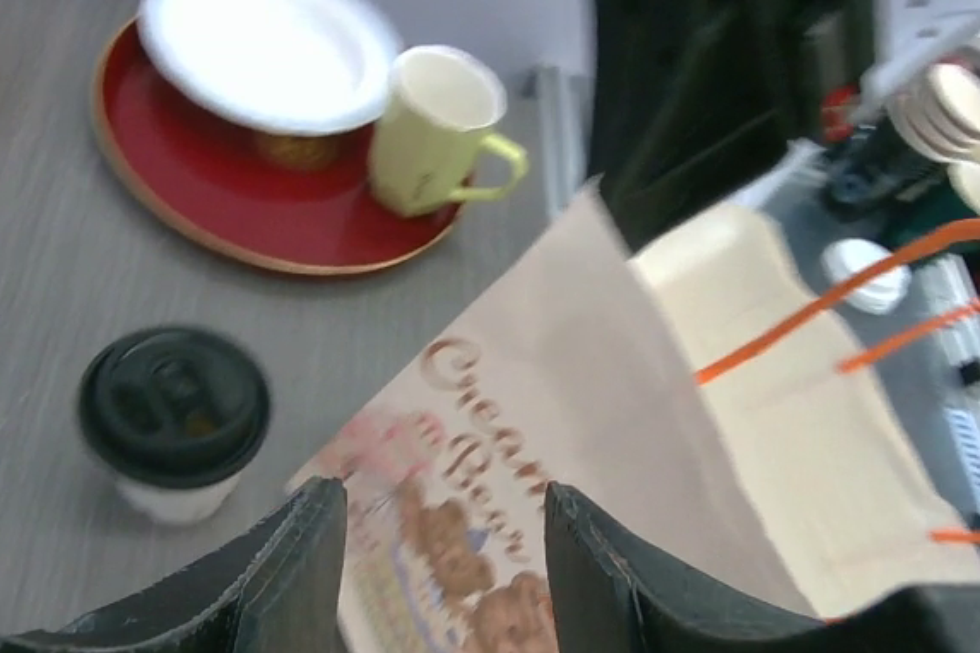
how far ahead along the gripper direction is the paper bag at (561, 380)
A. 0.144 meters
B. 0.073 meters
B
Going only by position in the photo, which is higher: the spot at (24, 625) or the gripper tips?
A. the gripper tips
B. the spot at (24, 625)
A
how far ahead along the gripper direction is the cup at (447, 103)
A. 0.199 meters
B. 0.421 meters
B
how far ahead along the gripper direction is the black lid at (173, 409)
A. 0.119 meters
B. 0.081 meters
A
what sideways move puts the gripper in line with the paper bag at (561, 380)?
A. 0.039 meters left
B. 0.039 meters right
B
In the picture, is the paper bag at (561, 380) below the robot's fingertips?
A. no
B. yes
A
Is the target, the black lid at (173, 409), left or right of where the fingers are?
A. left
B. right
A
